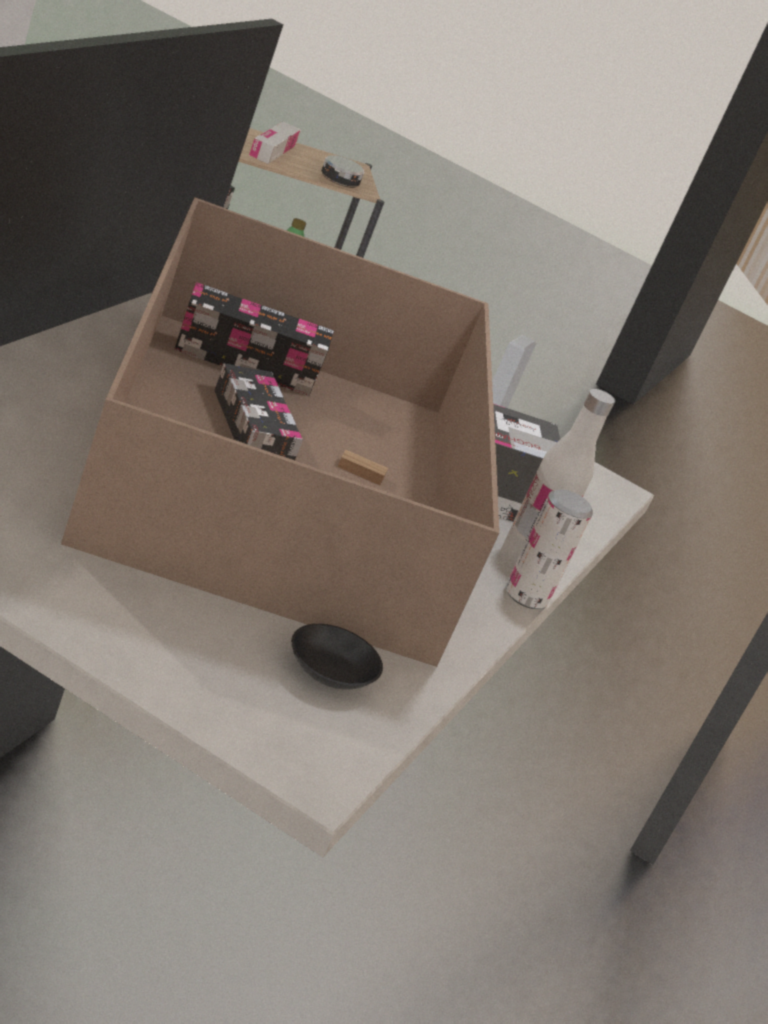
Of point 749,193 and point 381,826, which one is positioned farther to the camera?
point 749,193

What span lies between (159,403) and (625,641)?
2.077m

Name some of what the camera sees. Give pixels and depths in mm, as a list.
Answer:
- bottle [560,471]: 1829 mm
- box [253,338]: 2020 mm

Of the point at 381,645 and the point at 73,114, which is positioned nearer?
the point at 381,645

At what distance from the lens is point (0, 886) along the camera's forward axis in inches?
97.28

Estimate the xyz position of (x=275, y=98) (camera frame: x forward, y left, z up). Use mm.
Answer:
(6415, 429, 1636)

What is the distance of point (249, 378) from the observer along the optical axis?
77.55 inches

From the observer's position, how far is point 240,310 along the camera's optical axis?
201.1 cm

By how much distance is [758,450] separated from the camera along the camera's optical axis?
5.085m

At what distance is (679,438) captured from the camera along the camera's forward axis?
4937 millimetres

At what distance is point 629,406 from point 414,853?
2433 mm

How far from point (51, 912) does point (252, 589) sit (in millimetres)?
1059

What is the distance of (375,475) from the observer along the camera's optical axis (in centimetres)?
194.1

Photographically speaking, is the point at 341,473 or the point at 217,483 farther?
the point at 341,473

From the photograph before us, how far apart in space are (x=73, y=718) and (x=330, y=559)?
4.534 ft

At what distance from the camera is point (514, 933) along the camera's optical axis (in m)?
2.794

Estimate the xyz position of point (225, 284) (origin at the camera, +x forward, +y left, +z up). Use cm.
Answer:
(210.3, 20.6, 29.5)

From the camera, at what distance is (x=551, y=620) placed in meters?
3.738
